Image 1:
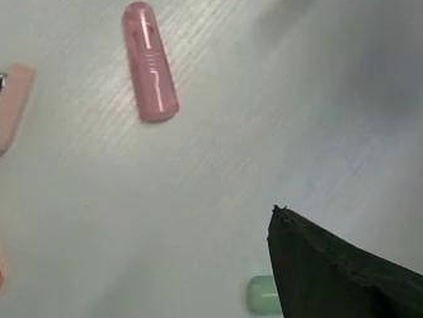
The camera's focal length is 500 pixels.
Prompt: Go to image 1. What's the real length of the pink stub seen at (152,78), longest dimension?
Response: Roughly 0.087m.

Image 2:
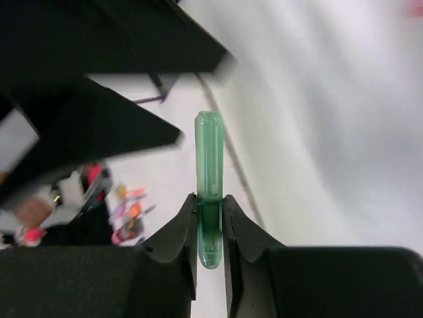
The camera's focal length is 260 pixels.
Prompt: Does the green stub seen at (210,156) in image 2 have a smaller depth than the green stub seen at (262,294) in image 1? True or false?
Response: True.

